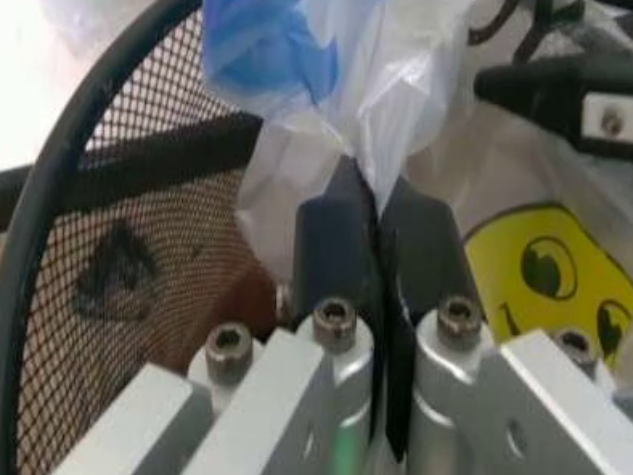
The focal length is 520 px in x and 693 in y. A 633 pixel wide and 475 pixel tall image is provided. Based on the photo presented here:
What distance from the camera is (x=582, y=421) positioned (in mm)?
70

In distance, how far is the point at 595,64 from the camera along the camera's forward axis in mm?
185

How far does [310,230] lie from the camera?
11.4 centimetres

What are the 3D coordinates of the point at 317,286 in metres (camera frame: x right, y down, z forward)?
(0.000, 0.007, 0.102)

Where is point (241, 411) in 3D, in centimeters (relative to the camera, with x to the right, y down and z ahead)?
(-1.0, 1.8, 7.3)

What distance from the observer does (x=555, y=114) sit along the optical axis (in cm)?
20.0

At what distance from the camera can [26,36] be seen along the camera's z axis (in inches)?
11.25

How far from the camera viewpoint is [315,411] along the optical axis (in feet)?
0.267

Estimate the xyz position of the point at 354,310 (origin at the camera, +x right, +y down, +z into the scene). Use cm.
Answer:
(0.7, 1.0, 9.4)

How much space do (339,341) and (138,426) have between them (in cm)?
3.4

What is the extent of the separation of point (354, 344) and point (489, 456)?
0.085 feet

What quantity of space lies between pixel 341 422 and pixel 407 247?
3.3 cm

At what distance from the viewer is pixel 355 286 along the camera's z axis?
0.102 m

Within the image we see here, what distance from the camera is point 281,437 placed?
0.232ft

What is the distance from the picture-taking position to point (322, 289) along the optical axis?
4.00 inches

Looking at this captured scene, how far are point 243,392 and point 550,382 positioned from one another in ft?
0.142

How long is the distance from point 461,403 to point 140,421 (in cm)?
5.2
